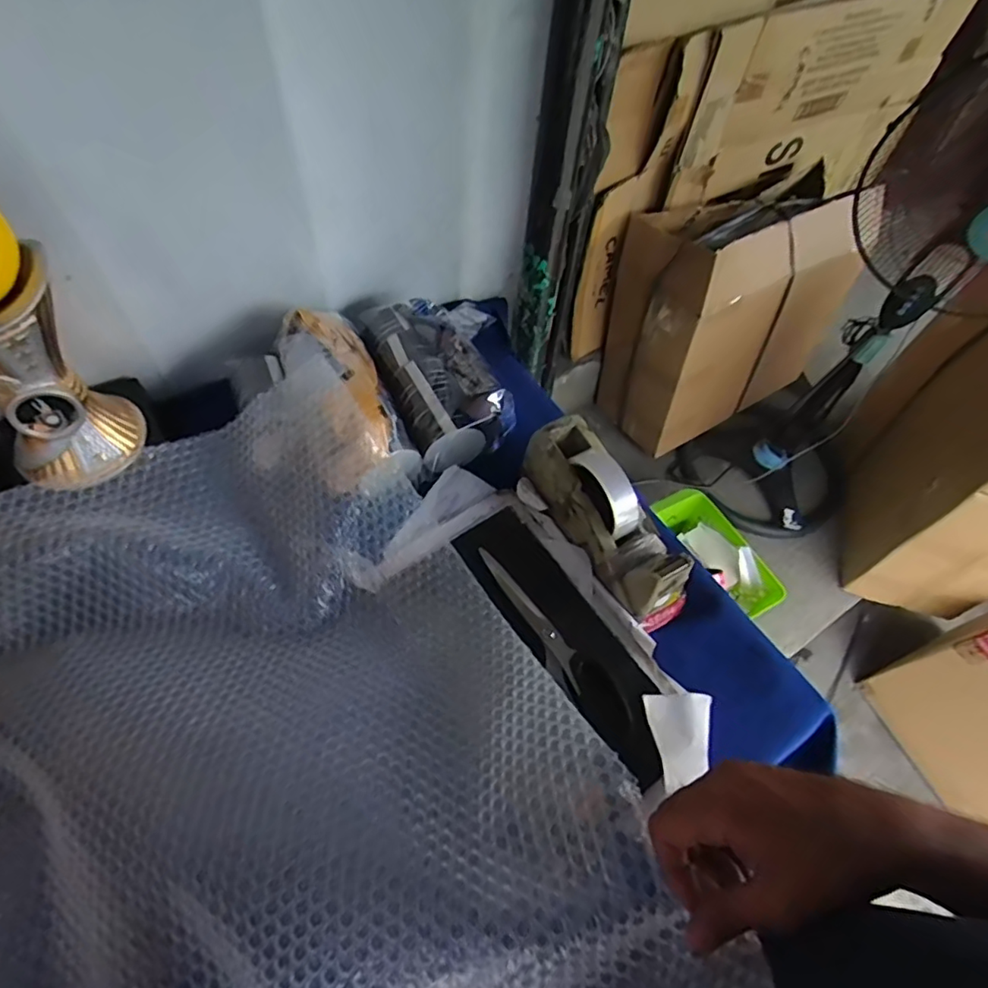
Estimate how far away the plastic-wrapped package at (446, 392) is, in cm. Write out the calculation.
Endpoints: (396, 303), (472, 461)
Real size ≈ 21.2 cm
Apparent size = √((472 - 396)² + (461 - 303)²) = 175 px
Focal length ≈ 580 px
Distance from the camera = focal length · real size / apparent size = 580 · 21.2 / 175 = 70.3 cm
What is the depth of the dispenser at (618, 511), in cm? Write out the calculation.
Endpoints: (539, 429), (679, 613)
Real size ≈ 23.1 cm
Apparent size = √((679 - 539)² + (613 - 429)²) = 231 px
Distance from the camera = focal length · real size / apparent size = 580 · 23.1 / 231 = 58.0 cm
